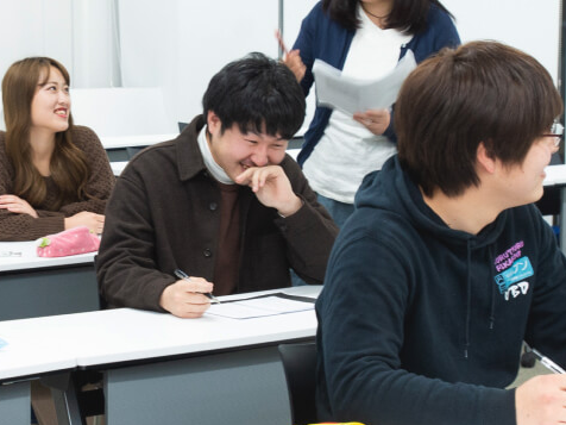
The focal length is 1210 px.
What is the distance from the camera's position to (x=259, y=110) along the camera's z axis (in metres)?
2.46

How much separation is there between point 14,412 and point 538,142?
100cm

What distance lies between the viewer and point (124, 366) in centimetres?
219

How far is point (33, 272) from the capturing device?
10.3 ft

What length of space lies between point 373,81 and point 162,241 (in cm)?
67

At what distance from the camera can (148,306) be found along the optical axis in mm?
2458

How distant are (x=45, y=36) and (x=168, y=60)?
1.16 metres

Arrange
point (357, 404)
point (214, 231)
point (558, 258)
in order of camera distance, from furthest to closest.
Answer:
point (214, 231) → point (558, 258) → point (357, 404)

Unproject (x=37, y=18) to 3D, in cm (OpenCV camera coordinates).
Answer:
(-193, -154, 938)

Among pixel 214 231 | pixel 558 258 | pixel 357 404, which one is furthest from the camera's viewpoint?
pixel 214 231

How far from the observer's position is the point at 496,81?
1676 mm

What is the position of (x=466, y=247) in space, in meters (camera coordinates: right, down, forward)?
(0.26, 0.05, 1.81)

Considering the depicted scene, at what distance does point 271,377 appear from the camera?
2.40 meters

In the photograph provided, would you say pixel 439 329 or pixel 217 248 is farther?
pixel 217 248

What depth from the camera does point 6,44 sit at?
9244mm

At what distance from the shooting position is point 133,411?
2.22 m

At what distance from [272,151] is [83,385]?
646 mm

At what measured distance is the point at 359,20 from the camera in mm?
3176

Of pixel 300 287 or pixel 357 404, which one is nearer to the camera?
pixel 357 404

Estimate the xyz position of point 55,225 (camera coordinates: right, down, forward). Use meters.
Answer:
(-0.68, 0.04, 3.59)

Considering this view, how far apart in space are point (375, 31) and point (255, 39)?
5.33 m

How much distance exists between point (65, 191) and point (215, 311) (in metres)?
1.43

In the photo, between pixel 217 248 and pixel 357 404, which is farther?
pixel 217 248
